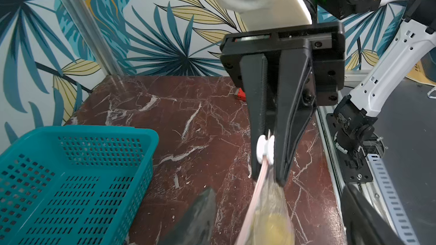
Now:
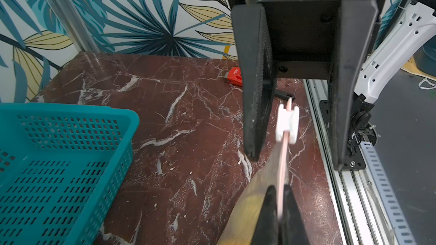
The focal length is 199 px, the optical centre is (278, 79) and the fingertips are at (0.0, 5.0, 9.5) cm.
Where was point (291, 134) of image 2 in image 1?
[268, 158]
